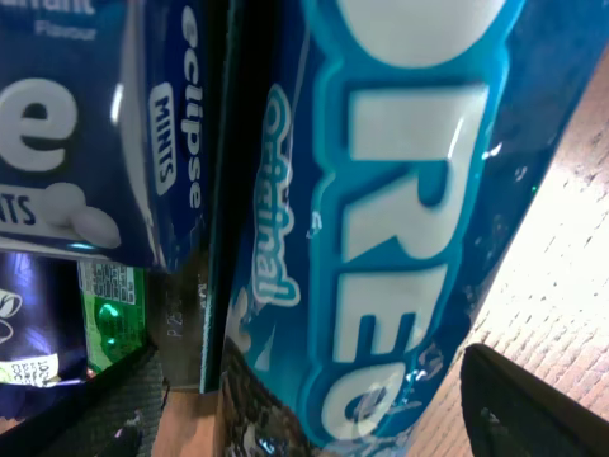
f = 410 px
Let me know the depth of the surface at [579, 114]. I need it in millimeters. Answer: Roughly 83 millimeters.
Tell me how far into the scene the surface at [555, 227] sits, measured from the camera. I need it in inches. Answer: Roughly 3.7 inches.
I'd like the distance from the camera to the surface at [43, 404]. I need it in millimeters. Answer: Roughly 107 millimeters.
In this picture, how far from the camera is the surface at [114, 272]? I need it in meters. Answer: Roughly 0.084 meters.
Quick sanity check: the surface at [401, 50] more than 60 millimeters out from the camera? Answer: No.
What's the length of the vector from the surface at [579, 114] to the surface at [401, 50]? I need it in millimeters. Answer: Roughly 61 millimeters.
